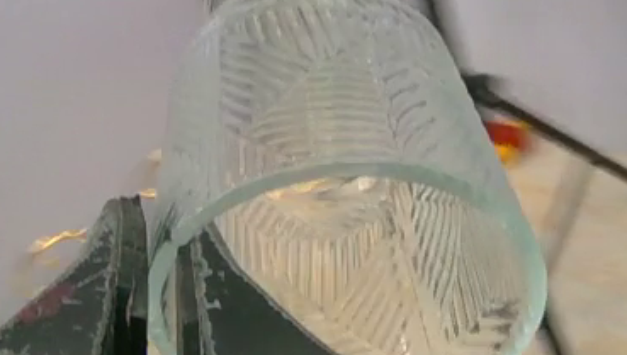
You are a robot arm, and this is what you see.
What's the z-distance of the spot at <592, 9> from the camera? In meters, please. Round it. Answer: 0.77 meters
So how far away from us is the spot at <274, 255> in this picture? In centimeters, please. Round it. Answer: 17 centimeters
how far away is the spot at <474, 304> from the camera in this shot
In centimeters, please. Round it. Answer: 15 centimeters
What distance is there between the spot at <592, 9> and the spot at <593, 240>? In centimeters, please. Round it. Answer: 23 centimeters
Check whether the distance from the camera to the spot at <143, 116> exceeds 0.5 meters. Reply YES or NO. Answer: YES
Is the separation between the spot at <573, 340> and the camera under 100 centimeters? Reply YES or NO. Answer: YES
